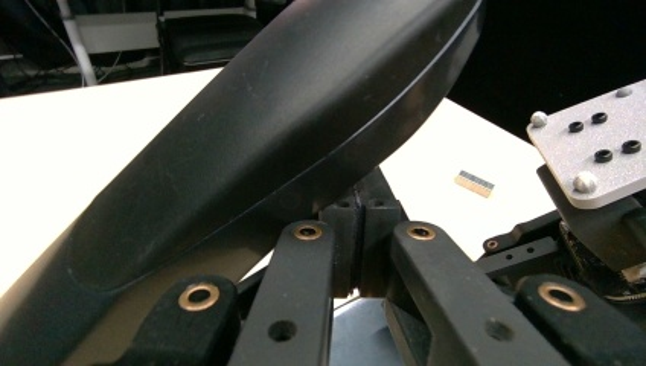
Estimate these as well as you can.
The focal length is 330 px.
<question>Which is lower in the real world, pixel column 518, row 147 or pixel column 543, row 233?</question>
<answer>pixel column 518, row 147</answer>
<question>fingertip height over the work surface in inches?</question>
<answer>5.1 inches</answer>
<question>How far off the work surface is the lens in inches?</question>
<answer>8.0 inches</answer>
